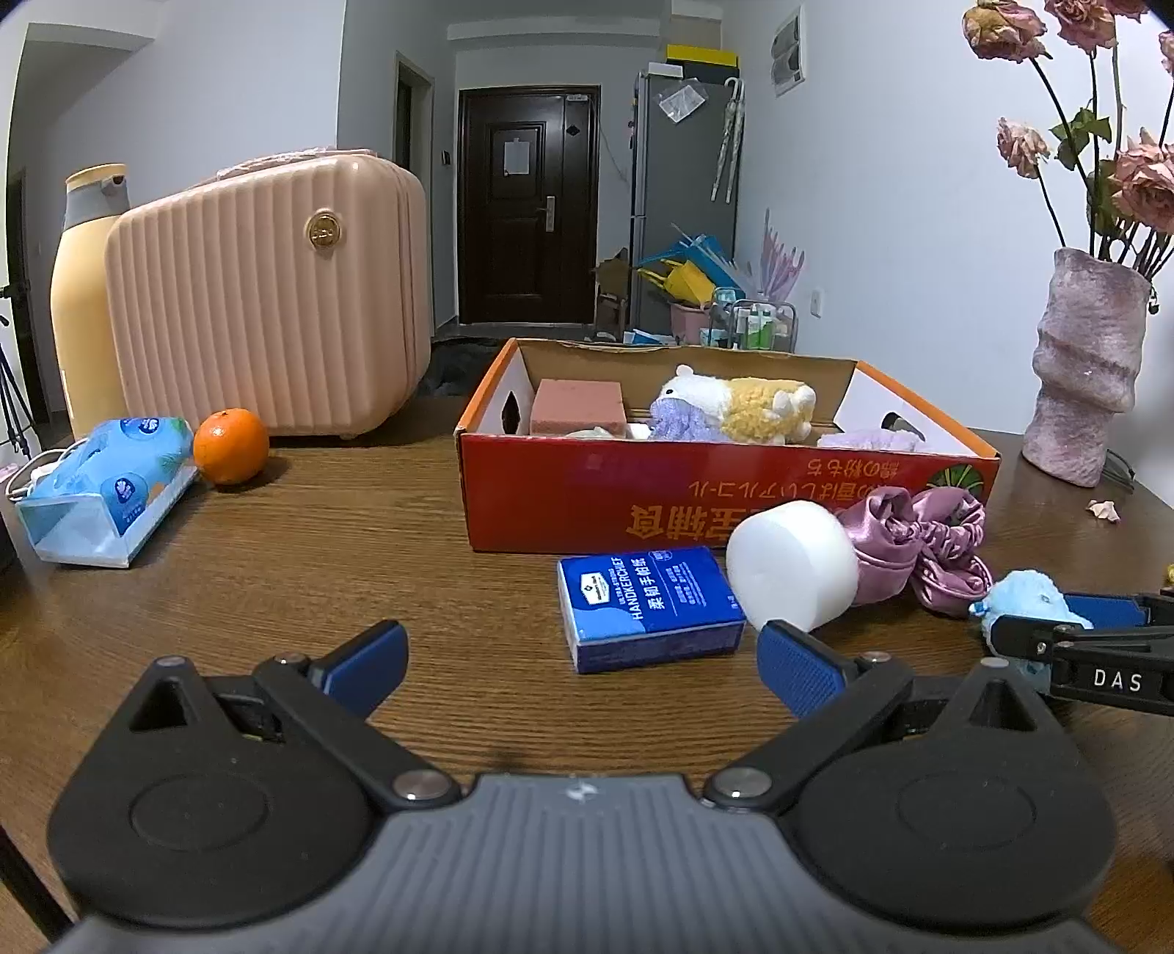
Input: To back away from the pink suitcase at (275, 289), should the gripper move toward the right or left side of the image?
a. left
b. right
Output: b.
Input: Sweeping sideways from the photo's centre, which direction gets you to the edge without ever passing the white foam roll, left or right?
a. right
b. left
Output: b.
Input: Treating the picture as a map oriented with north at the top, which is further south: the yellow-and-white plush or the blue tissue pack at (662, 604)?
a. the blue tissue pack
b. the yellow-and-white plush
Output: a.
